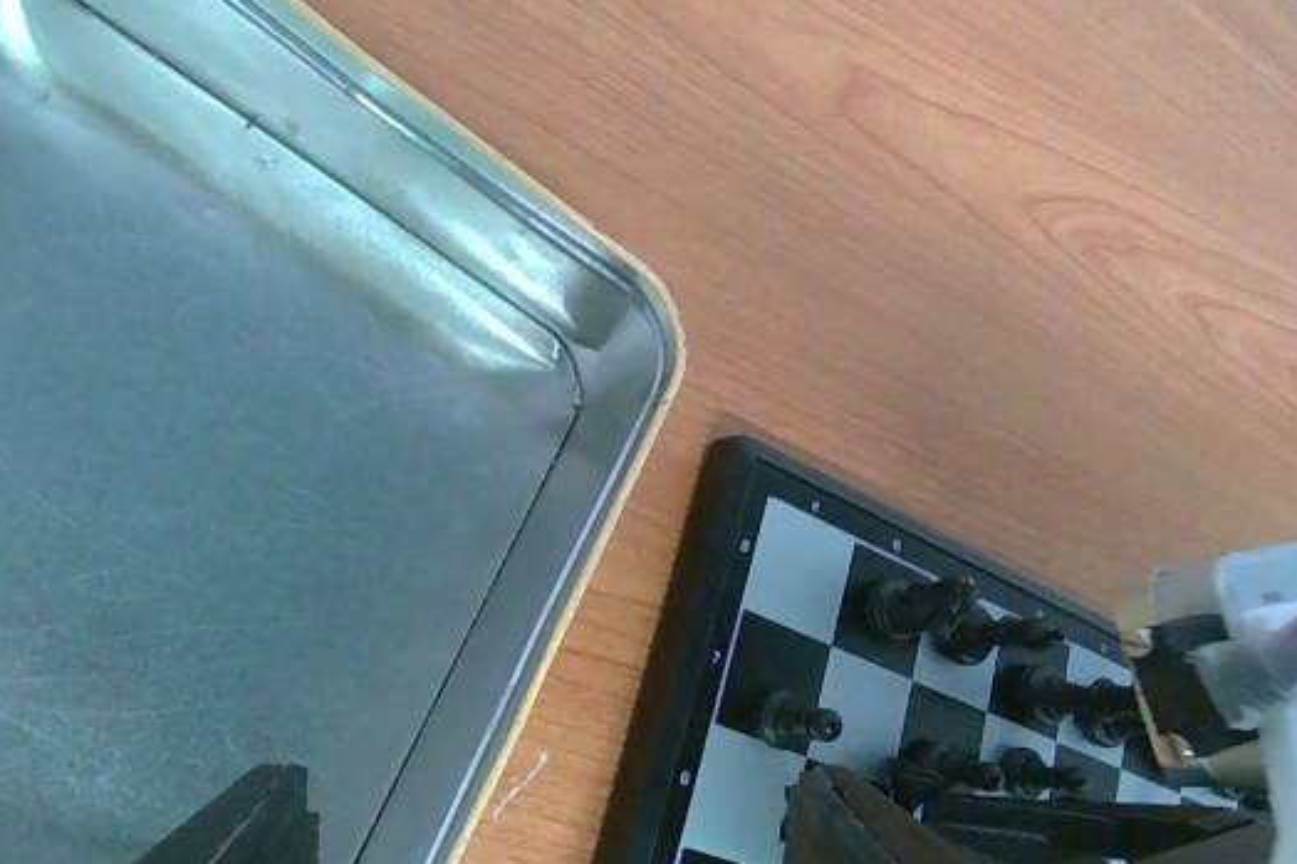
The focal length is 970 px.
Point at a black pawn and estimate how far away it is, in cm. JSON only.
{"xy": [790, 724], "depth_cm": 24.9}
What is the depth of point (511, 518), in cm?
25.1
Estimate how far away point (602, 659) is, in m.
0.26
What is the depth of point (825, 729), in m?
0.24
